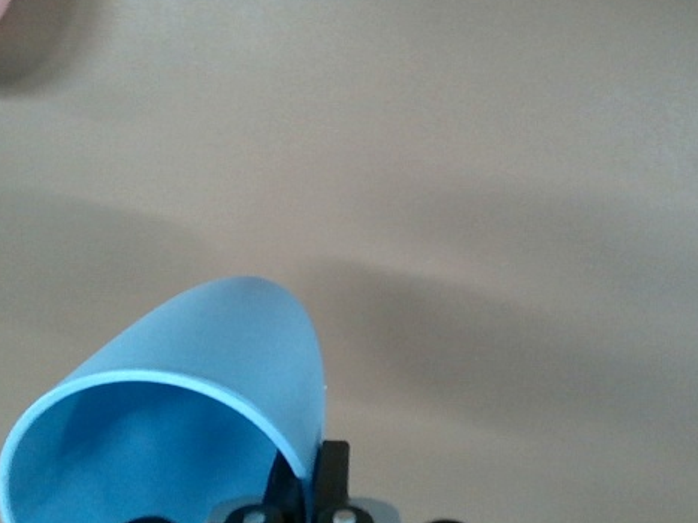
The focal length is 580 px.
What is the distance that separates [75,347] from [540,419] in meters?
0.310

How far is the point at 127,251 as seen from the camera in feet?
1.178

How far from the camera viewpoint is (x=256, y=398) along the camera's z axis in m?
0.138

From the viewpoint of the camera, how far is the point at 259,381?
144 millimetres

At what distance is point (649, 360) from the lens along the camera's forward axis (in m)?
0.366

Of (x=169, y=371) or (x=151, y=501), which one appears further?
(x=151, y=501)

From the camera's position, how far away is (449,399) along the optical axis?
0.379 m

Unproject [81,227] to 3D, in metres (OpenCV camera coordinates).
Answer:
(-0.164, -0.021, 0.356)

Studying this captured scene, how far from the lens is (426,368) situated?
37.4 cm

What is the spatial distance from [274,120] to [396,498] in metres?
0.268

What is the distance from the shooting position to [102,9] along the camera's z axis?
320 millimetres

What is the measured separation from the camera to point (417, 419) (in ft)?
1.261

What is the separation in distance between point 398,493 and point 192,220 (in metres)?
0.234

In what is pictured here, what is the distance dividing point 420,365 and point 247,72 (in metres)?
0.207

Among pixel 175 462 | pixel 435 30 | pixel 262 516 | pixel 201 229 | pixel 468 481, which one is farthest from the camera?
pixel 468 481

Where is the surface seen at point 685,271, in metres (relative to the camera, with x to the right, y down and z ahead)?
(0.205, 0.006, 0.349)

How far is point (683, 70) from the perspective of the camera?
317 mm

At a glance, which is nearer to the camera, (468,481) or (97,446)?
(97,446)

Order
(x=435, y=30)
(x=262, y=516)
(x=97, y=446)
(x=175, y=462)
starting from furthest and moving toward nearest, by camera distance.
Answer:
(x=435, y=30) > (x=175, y=462) > (x=97, y=446) > (x=262, y=516)

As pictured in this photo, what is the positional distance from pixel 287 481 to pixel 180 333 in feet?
0.158

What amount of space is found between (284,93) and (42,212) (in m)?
0.167

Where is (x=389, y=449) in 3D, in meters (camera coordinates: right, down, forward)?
(0.027, 0.128, 0.392)

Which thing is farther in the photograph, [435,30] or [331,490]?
[435,30]
